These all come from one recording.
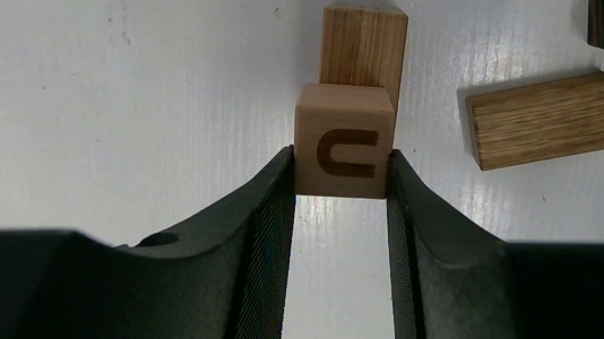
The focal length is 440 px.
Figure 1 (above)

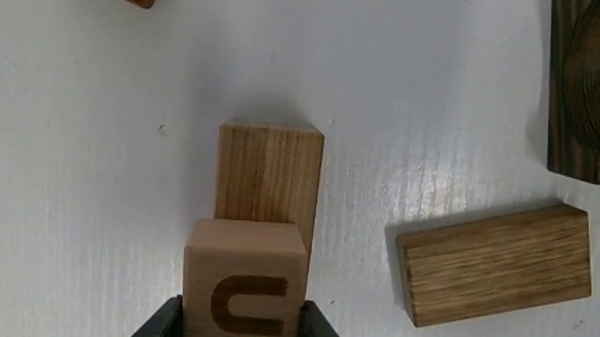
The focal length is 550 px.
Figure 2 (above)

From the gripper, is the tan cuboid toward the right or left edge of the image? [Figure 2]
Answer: Right
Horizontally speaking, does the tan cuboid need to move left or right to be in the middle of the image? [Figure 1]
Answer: Left
